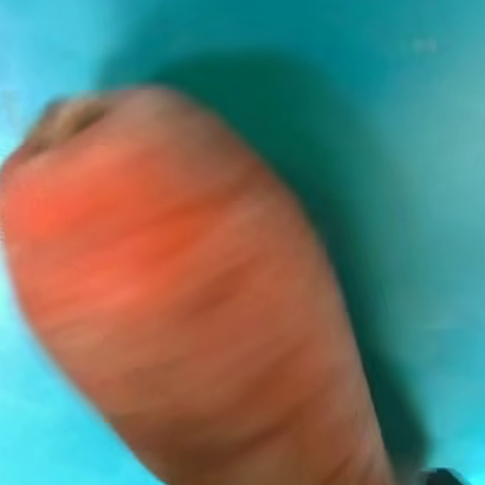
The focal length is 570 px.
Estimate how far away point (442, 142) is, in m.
0.07
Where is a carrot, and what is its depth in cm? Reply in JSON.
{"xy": [181, 302], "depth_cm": 5.6}
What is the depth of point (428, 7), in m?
0.06
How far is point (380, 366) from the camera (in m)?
0.09
